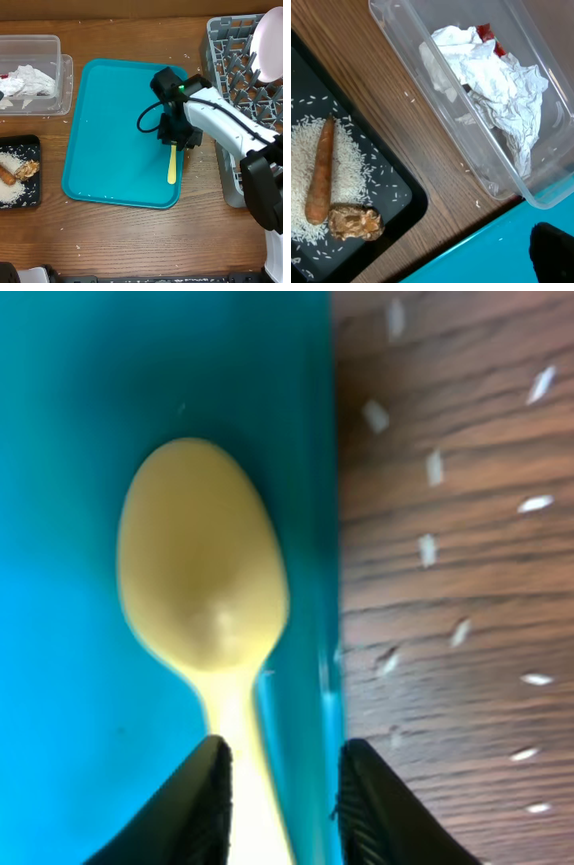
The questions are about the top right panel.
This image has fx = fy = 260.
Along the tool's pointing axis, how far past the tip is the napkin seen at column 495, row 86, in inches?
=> 9.0 in more.
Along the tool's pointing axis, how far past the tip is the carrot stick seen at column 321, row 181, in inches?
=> 6.5 in more.
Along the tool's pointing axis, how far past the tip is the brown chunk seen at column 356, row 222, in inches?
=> 6.1 in more.
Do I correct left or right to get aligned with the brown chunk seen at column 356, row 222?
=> The brown chunk seen at column 356, row 222? left.
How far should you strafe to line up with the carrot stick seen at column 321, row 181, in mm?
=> 98 mm to the left, more or less.
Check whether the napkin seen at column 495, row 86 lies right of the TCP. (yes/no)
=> Yes.
